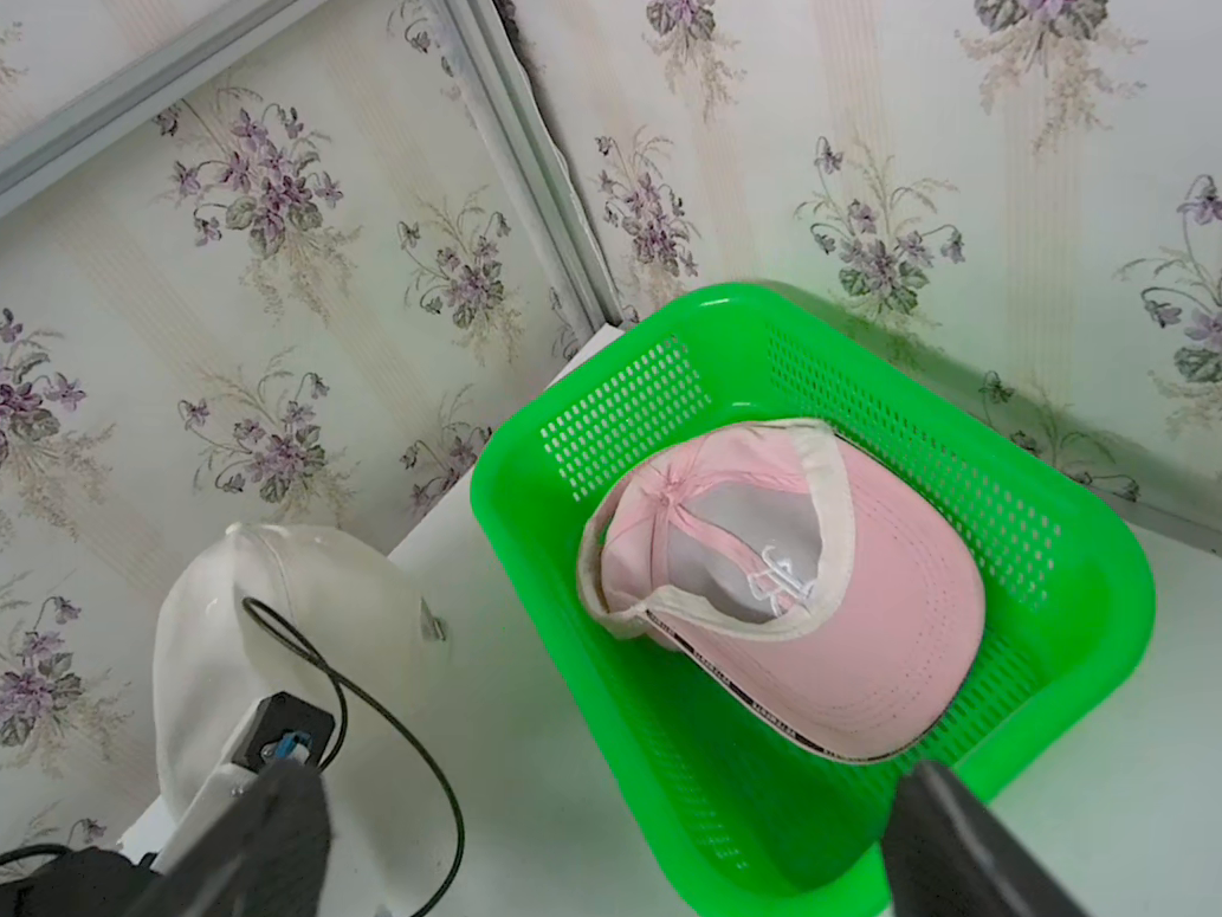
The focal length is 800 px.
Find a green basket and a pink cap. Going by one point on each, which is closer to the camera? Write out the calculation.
Green basket: pixel (513, 504), depth: about 58.1 cm
Pink cap: pixel (821, 591), depth: about 50.1 cm
Comparison: 50.1 < 58.1
Closer to the camera: pink cap
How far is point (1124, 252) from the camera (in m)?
0.43
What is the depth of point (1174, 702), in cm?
41.0
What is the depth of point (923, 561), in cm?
47.3
